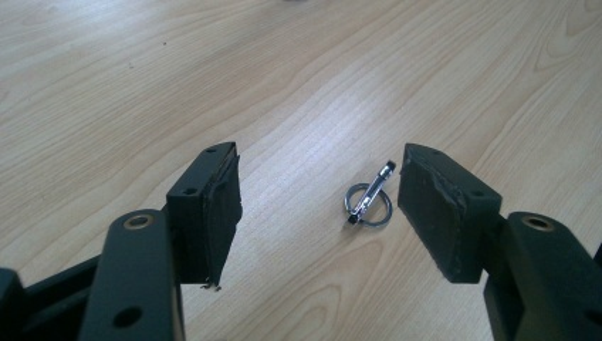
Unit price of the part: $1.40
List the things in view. A pair of black gripper fingers, a small metal object with a ring, and a wood-grain tabletop.
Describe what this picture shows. Two dark gripper fingers are open above a light wood-grain surface, with a small shiny metal object that has a ring lying between them.
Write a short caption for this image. Open gripper over a small metal ring piece
Compute the depth of the worktop at (298, 93) in camera coordinates. ~23 cm.
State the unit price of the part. $1.40
